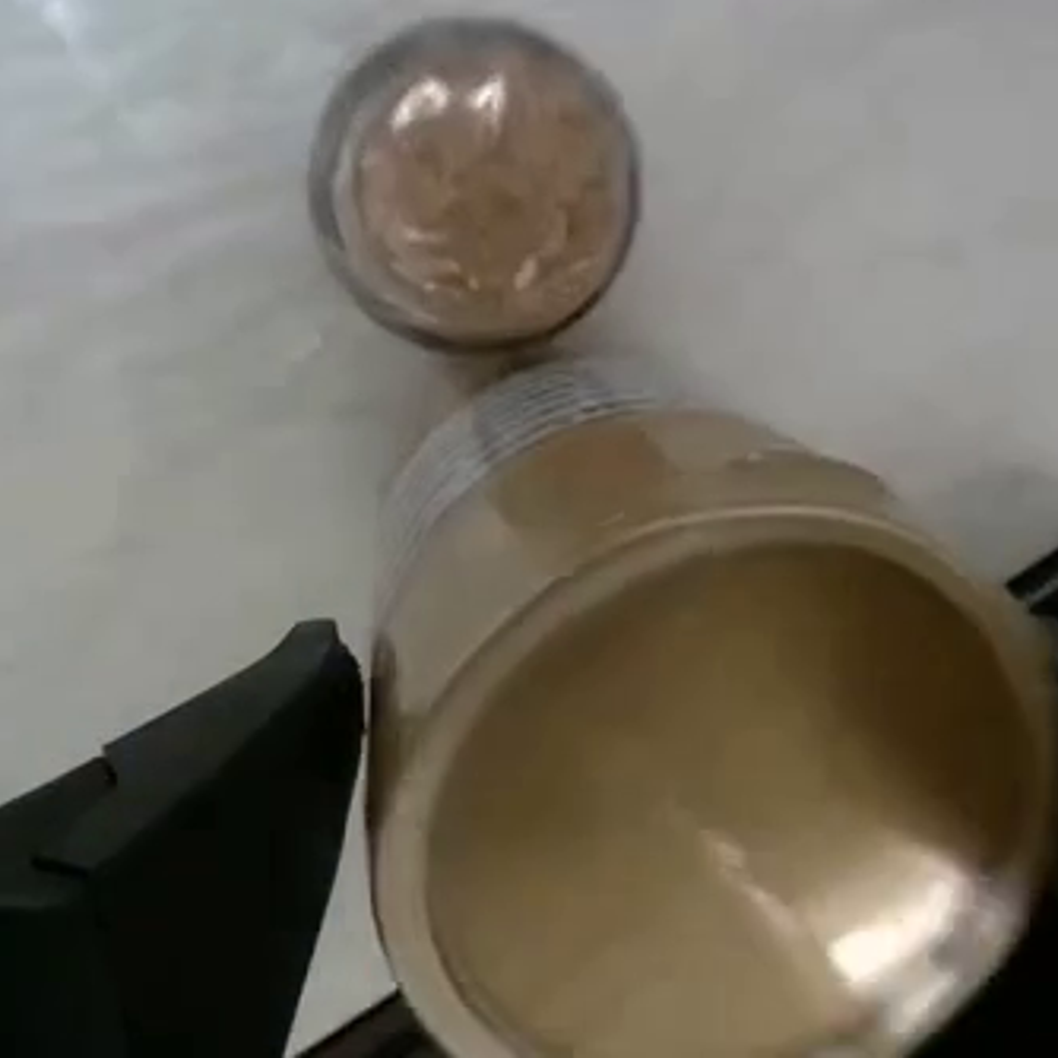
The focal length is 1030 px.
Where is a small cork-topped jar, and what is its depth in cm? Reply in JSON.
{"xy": [479, 178], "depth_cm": 10.8}
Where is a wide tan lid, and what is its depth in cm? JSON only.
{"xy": [717, 758], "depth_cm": 9.2}
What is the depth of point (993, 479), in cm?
19.6
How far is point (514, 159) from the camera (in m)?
0.107
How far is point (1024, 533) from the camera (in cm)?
20.1
